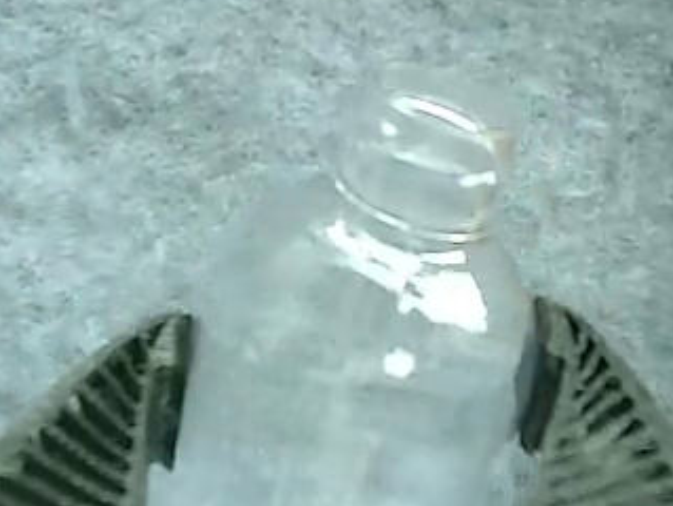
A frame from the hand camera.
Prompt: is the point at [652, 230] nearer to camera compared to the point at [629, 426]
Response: No

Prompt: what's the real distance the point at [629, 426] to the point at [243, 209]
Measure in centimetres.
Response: About 12.9 cm

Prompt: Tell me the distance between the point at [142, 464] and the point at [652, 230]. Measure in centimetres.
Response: About 16.0 cm

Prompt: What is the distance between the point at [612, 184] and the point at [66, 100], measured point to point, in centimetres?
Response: About 13.5 cm

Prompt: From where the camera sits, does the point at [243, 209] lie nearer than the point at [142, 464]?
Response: No

